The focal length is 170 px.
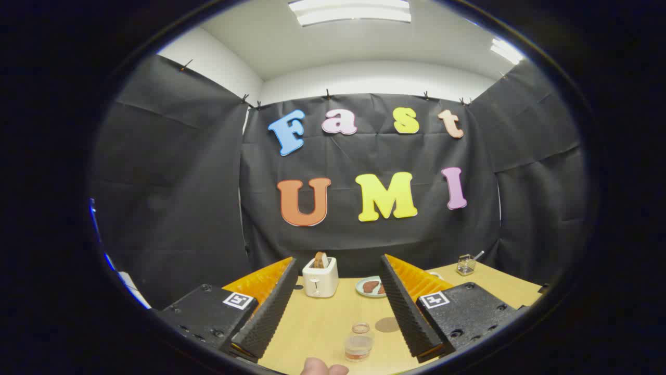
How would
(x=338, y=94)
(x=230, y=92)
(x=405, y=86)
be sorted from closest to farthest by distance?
(x=230, y=92)
(x=338, y=94)
(x=405, y=86)

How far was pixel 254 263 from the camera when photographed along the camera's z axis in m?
0.933

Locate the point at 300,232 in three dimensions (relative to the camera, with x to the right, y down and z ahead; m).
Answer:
(-0.210, 0.247, 0.931)

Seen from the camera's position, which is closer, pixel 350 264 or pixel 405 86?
pixel 350 264

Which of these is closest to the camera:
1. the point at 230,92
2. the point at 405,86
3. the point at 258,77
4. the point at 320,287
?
the point at 320,287

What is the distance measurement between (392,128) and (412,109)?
317mm

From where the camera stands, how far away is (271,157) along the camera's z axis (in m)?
1.051

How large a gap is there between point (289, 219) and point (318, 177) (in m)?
0.326

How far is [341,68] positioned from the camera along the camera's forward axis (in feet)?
5.331

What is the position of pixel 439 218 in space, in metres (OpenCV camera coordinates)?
(0.618, 0.169, 0.889)

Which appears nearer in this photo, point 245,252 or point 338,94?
point 245,252

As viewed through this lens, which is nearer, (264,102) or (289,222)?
(289,222)

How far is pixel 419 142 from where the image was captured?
1.016 meters

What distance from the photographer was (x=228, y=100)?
86.3 cm

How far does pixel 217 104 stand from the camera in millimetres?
770

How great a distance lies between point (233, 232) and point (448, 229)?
4.296 ft

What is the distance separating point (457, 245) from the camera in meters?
0.857

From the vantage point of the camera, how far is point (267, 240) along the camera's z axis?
3.113ft

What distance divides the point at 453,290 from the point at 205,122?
1222 mm

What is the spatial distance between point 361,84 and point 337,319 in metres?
2.202

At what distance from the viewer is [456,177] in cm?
92.8

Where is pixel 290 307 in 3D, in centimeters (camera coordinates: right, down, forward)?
(-19.0, 52.6, 52.6)

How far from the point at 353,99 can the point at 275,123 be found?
0.626 metres
